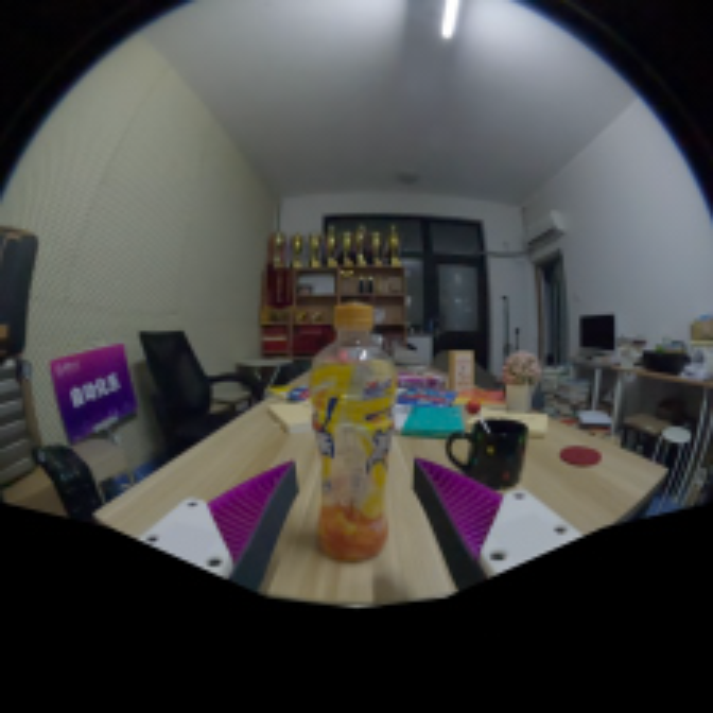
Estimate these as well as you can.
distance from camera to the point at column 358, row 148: 2.44 metres
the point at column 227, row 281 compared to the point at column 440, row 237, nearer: The point at column 227, row 281
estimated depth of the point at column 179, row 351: 1.41 metres
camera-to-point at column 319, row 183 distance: 3.19 metres
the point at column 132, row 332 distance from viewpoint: 1.24 metres
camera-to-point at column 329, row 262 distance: 3.41 metres
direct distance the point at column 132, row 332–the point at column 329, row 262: 2.60 metres
